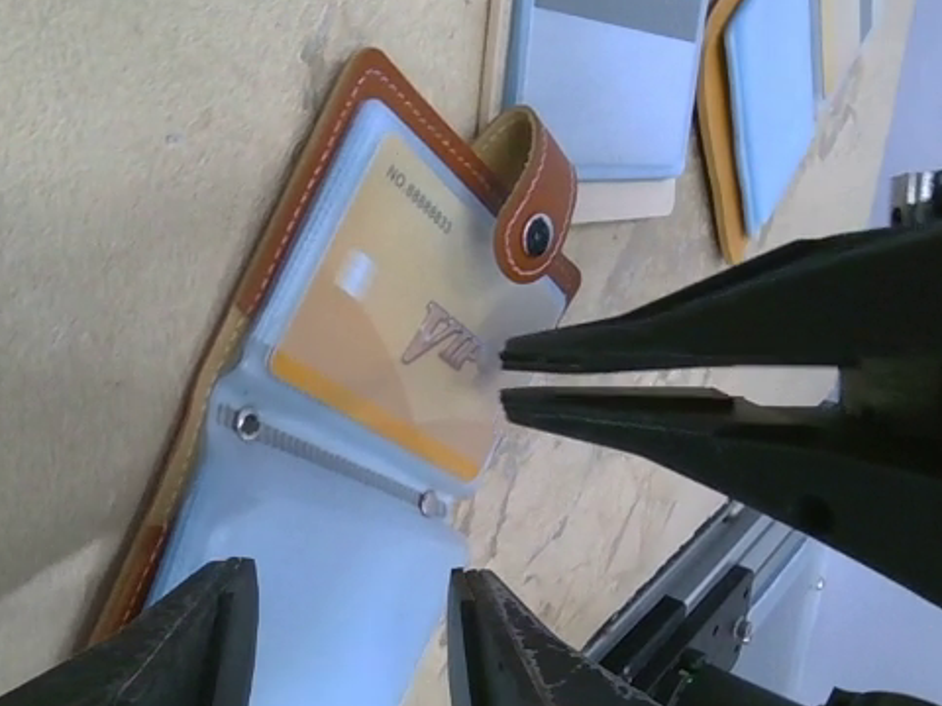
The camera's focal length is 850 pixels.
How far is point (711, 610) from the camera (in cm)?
44.5
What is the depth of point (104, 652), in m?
0.098
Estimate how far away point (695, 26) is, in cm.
25.5
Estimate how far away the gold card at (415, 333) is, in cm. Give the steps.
Real size ≈ 5.7 cm
Edges: (367, 426), (480, 209)
Apparent size = √((480 - 367)² + (426 - 209)²) = 245 px
Distance from the camera = focal length × real size / apparent size = 850 × 5.7 / 245 = 19.8 cm
